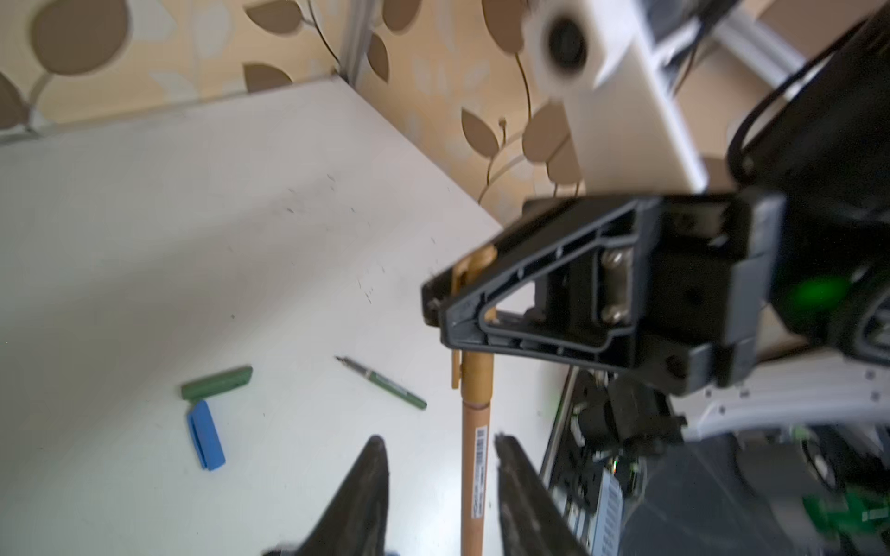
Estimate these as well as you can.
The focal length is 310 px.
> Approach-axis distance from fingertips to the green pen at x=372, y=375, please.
about 22.4cm
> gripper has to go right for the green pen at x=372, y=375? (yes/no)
no
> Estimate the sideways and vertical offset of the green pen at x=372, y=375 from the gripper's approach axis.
left 8.3cm, down 17.8cm
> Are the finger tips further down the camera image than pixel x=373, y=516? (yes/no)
no
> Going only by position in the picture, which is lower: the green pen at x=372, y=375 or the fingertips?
the fingertips
